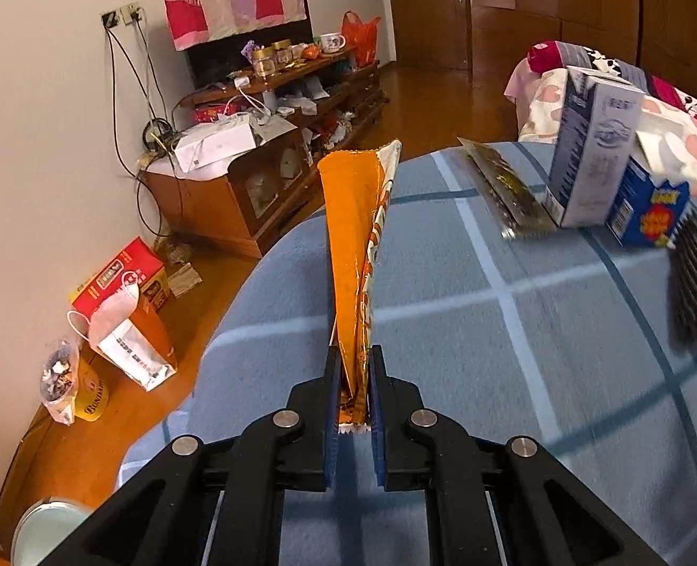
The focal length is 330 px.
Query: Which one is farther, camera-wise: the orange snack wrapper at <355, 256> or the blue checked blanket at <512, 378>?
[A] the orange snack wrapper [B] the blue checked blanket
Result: B
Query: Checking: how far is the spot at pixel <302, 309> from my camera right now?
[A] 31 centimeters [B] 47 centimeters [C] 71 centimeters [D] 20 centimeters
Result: D
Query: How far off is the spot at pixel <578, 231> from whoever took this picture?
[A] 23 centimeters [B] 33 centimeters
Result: A
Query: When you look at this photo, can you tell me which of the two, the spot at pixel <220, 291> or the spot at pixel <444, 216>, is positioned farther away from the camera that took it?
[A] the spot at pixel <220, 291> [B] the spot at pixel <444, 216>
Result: A
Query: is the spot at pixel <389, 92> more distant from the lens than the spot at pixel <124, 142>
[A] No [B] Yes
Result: B
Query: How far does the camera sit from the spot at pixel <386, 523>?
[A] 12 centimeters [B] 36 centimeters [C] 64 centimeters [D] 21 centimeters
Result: A
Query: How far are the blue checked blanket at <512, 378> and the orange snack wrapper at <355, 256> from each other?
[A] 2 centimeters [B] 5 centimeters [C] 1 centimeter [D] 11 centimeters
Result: D
